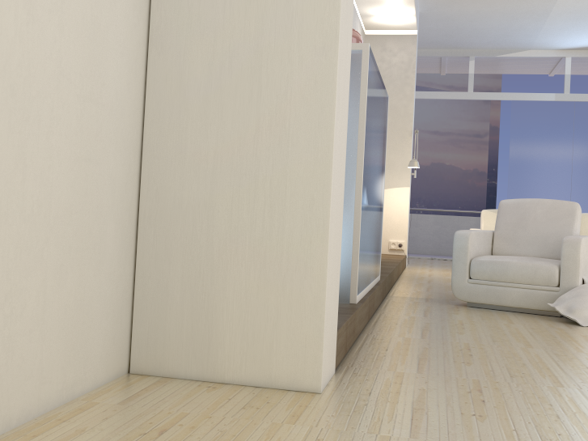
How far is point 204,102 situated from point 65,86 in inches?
24.4

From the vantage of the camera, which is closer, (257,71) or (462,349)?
(257,71)

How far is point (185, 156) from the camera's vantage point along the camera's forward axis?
8.59ft

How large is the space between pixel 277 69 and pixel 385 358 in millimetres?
1412

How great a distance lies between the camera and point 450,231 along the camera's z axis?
13277mm

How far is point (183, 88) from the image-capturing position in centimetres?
262

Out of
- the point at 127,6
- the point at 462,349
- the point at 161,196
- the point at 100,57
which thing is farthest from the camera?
the point at 462,349

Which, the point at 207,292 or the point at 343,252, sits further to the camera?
the point at 343,252

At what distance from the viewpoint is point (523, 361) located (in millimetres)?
3347

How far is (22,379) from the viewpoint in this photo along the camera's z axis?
1.97m

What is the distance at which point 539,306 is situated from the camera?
5147 millimetres

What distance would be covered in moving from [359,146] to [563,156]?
29.6ft

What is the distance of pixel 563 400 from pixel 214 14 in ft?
6.18

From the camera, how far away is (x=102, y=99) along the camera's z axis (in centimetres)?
233

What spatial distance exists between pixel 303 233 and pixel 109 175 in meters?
0.70

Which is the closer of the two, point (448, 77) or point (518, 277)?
point (518, 277)

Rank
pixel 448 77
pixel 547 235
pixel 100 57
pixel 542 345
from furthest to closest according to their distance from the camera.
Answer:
pixel 448 77, pixel 547 235, pixel 542 345, pixel 100 57

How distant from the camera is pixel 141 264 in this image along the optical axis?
2649 mm

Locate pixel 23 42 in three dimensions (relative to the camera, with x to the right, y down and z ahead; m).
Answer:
(-0.72, -0.47, 1.87)

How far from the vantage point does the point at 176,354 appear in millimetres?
2622

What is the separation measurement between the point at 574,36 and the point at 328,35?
9.67m

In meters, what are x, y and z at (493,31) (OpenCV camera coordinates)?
(3.04, -2.88, 10.87)

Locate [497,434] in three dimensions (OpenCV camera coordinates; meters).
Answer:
(0.60, 0.63, 2.15)
